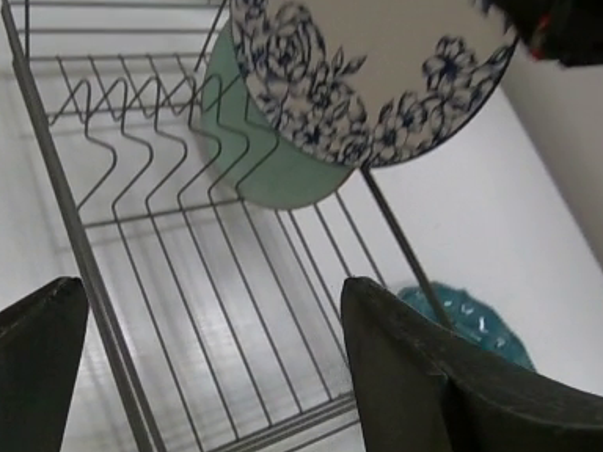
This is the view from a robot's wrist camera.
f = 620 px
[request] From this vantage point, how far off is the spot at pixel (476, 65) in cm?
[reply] It's about 38.0 cm away.
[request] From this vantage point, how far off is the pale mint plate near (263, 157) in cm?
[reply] It's about 50.5 cm away.
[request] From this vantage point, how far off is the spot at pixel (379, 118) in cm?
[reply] It's about 42.2 cm away.
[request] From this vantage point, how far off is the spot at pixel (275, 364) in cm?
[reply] It's about 51.5 cm away.
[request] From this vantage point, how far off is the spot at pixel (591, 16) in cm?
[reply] It's about 27.4 cm away.
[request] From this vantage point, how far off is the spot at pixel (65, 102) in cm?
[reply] It's about 53.4 cm away.
